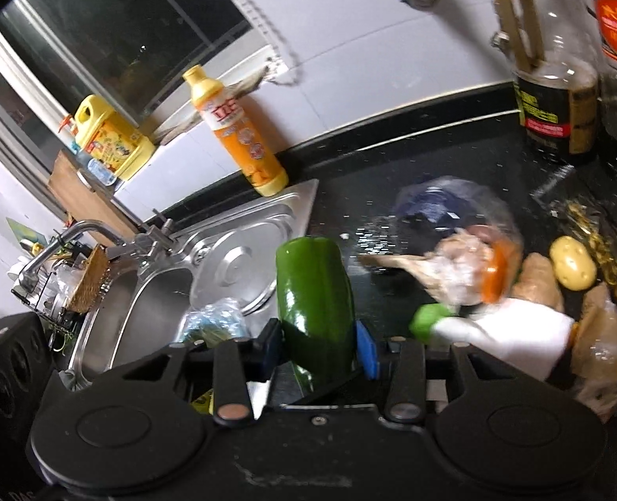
What distance is the garlic bulb at 457,267 from the camera at? A rough figure will do. Tell me briefly. Answer: 178 mm, roughly.
closer to camera: the black counter at 386,184 or the orange cap at 494,277? Answer in a sentence. Answer: The orange cap is closest.
Please compute the straight-line distance between the orange cap at 494,277 and the long green pepper at 315,302. A rough figure will do. Tell me briefly. Answer: approx 119 mm
What's the depth to the steel sink at 213,271? A rough figure will do. Tell me briefly. Answer: Roughly 482 mm.
Say the depth of the bagged sponge at 213,326. A rough figure will do. Answer in a sentence. Answer: It's roughly 396 mm from the lens.
How much is the distance from the garlic bulb at 457,267 to the steel sink at 213,271? A rough figure will do. Tell me briefly. Answer: Roughly 402 mm.
Of the long green pepper at 315,302 and the point at 442,125, which sits deeper in the scene? Answer in a sentence. Answer: The point at 442,125 is further away.
